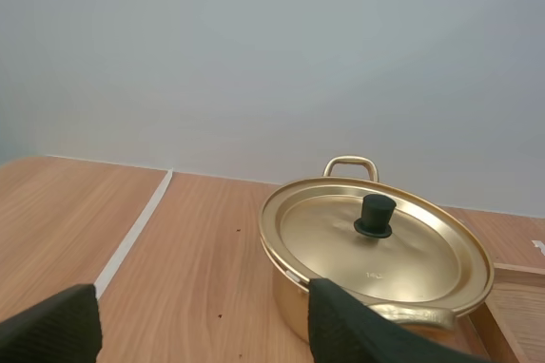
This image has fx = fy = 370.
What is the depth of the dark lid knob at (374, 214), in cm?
27.5
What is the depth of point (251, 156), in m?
0.478
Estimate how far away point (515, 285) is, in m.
0.343
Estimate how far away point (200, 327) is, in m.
0.283
